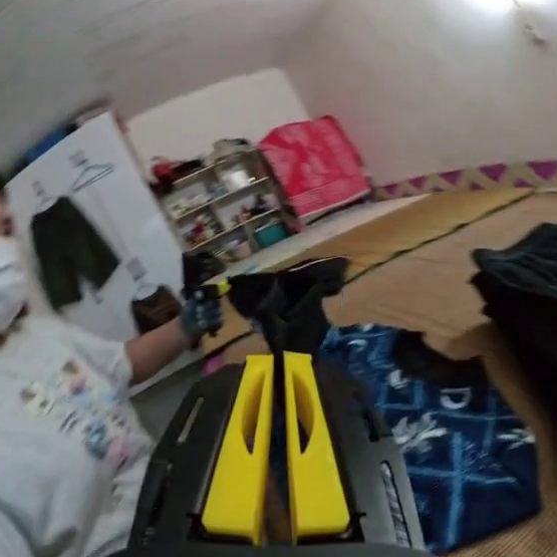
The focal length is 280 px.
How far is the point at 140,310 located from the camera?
8.571 ft

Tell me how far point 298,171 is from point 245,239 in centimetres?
97.4

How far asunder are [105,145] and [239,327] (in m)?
2.51

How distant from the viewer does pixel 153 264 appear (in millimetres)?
2652

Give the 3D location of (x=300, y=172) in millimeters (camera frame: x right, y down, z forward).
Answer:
(239, -1193, 3148)

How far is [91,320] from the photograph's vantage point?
8.293 feet

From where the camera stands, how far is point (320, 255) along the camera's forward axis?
1.71 metres

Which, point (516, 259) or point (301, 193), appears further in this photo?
point (301, 193)

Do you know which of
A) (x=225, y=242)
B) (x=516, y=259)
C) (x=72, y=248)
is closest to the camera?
(x=516, y=259)

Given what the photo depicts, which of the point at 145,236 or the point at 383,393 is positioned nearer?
the point at 383,393

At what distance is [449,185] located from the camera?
2.25m

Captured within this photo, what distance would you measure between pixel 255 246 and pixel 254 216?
34.9 centimetres

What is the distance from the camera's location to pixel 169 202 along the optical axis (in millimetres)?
3142

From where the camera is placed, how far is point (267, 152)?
3125mm

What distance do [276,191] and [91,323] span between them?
2.47 meters

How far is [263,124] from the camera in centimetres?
342.7

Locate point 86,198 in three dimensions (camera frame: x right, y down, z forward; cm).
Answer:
(-180.9, -87.4, 240.8)

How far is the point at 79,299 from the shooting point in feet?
7.96

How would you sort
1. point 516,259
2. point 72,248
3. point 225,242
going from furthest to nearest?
point 225,242
point 72,248
point 516,259

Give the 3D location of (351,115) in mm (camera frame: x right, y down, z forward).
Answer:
(777, -1831, 2932)

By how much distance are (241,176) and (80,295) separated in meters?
2.16

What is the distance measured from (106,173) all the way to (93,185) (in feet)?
0.55
